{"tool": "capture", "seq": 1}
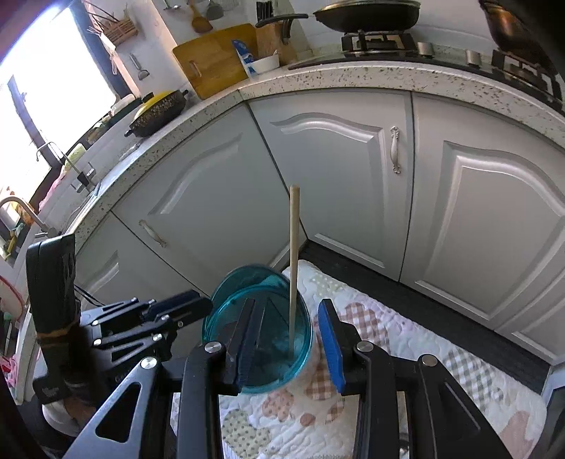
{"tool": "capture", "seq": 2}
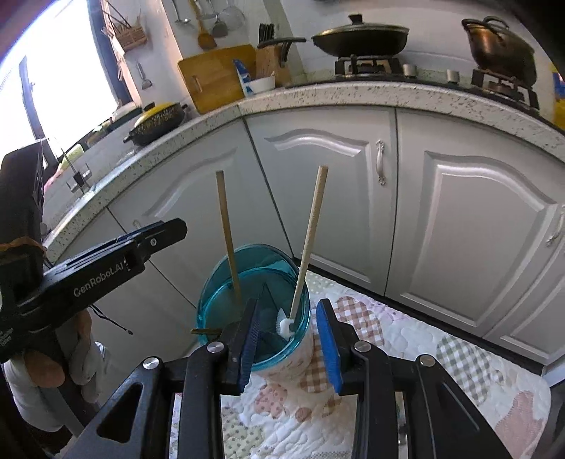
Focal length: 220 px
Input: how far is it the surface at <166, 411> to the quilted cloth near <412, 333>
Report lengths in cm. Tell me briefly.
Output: Estimated: 29 centimetres.
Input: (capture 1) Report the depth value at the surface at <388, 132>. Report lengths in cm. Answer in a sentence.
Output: The camera is 34 centimetres from the surface at <388, 132>.
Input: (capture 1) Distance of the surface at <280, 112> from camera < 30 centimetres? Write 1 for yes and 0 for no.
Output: 0
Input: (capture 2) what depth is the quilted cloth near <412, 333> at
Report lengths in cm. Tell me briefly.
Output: 24 centimetres.
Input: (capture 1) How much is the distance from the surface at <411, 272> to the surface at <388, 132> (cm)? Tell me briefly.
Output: Somewhere around 48 centimetres.
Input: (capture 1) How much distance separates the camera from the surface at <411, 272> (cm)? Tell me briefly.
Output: Around 64 centimetres.
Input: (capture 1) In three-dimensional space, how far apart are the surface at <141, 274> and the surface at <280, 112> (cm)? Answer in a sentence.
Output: I get 57 centimetres.
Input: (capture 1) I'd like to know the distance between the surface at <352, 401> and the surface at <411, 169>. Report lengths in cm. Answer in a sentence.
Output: It comes to 42 centimetres.
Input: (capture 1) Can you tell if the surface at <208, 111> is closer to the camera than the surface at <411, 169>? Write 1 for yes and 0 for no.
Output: 0
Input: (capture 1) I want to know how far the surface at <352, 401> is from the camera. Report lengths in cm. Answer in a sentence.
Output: Its depth is about 22 centimetres.
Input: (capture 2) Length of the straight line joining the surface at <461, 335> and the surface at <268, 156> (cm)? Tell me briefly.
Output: About 91 centimetres, straight-line.
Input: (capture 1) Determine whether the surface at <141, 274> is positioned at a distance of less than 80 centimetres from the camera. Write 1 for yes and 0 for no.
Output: 1
